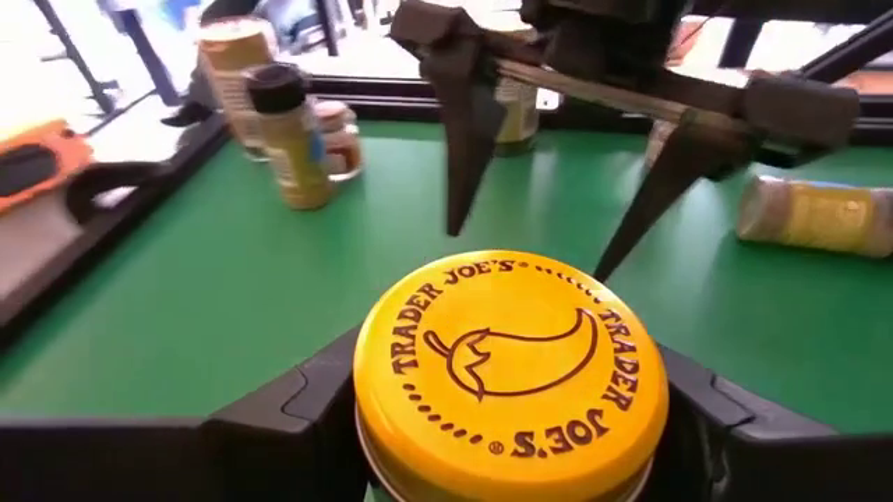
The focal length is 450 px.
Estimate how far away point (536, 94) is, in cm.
38.2
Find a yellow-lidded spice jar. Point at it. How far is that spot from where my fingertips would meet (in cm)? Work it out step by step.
Where the fingertips would meet: pixel (492, 334), depth ≈ 11.0 cm
Yellow-lidded spice jar: pixel (509, 368), depth ≈ 6.8 cm
Ahead = object depth - fingertip depth = 6.8 - 11.0 = -4.2 cm
Right of the fingertips ≈ -0.1 cm
Down from the fingertips ≈ -0.2 cm
Straight-line distance = √(ahead² + right² + down²) = √((-4.2)² + (-0.1)² + (-0.2)²) = 4.2 cm
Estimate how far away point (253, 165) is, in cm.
41.8
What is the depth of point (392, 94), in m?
0.50
